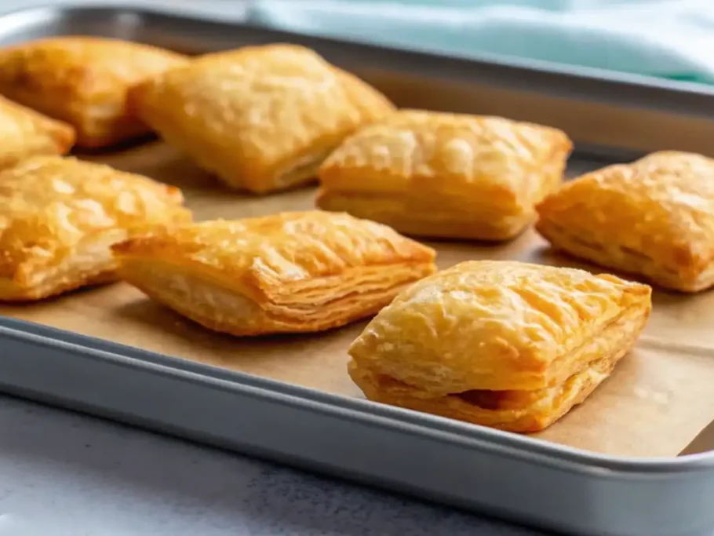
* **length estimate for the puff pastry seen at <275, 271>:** 0.095 m
